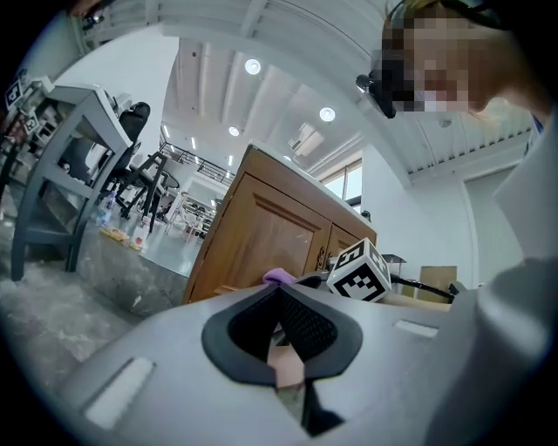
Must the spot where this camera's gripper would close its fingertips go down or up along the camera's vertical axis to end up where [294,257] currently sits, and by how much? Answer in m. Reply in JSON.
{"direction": "down", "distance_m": 0.039}

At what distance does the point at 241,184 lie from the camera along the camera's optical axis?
272mm

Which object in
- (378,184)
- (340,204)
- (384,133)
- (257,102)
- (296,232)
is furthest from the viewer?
(257,102)

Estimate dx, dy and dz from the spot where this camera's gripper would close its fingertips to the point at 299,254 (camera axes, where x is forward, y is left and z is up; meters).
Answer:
(0.209, -0.044, -0.035)

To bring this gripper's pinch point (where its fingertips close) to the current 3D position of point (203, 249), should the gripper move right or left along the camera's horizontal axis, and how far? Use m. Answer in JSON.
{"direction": "left", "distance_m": 0.146}

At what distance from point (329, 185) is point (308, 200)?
6.078 m

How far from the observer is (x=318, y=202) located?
362 mm

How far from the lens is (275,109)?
15.544 feet

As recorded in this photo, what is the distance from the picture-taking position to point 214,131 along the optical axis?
5.903 metres

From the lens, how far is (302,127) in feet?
15.738

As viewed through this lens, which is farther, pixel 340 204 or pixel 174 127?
pixel 174 127

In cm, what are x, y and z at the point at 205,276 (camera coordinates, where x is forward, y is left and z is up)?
(21.4, 13.5, -10.6)

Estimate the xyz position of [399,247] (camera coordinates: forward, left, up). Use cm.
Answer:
(203.0, -239.3, -56.3)

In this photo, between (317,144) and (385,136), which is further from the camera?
(317,144)

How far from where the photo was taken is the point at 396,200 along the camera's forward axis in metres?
2.419

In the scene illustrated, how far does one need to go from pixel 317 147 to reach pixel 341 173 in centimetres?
167.1

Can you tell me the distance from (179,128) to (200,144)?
1529 millimetres

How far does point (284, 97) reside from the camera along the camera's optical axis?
411.7 cm

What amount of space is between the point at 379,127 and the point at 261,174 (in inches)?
104.50

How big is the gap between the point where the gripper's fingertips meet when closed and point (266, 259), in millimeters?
178

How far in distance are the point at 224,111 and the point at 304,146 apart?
179.13 inches

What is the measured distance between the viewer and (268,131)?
19.491ft

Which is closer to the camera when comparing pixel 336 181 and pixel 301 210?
pixel 301 210

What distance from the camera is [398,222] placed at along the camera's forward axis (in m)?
2.244

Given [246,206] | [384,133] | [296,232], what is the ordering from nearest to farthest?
[246,206] → [296,232] → [384,133]

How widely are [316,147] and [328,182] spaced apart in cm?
173.9

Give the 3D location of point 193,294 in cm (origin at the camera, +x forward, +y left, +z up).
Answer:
(19.7, 15.6, -13.9)
